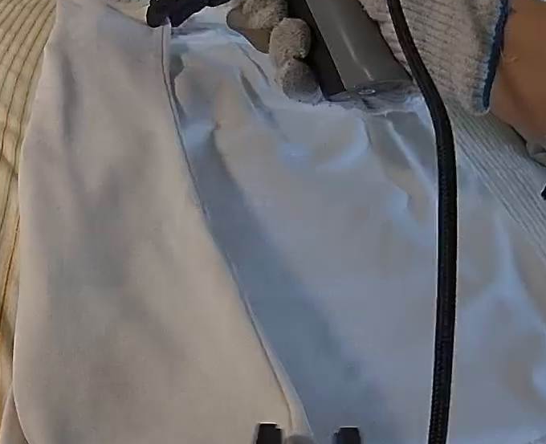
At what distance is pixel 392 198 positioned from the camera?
26.7 centimetres

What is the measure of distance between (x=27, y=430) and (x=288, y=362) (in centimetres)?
9.5

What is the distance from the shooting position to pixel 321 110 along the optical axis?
321 mm

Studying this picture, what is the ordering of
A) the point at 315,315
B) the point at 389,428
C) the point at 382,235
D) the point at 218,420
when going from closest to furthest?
1. the point at 218,420
2. the point at 389,428
3. the point at 315,315
4. the point at 382,235

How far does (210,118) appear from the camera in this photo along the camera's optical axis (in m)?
0.271

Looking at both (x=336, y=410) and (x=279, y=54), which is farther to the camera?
(x=279, y=54)

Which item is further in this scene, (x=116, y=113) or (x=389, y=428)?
(x=116, y=113)

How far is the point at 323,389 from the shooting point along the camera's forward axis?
6.71 inches

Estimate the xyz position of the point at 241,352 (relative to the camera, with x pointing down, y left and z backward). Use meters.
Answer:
(0.039, 0.010, -0.145)

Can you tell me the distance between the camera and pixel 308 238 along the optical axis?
225 mm

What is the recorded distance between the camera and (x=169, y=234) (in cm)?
18.9

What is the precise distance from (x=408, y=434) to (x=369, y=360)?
0.034 meters

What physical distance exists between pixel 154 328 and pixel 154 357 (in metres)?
0.011

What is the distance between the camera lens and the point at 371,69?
0.635 ft

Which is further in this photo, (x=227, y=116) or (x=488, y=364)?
(x=227, y=116)

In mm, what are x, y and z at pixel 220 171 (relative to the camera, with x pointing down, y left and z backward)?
(-25, 25, -239)

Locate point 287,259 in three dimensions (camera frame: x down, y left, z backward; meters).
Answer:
(0.016, -0.006, -0.212)

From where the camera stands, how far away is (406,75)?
0.194m

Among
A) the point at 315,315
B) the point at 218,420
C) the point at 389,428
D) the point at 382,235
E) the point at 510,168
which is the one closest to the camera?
the point at 218,420

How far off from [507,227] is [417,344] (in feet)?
0.440

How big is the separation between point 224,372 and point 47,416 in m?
0.055

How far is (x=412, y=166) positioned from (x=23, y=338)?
9.55 inches

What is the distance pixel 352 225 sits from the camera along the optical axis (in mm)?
241
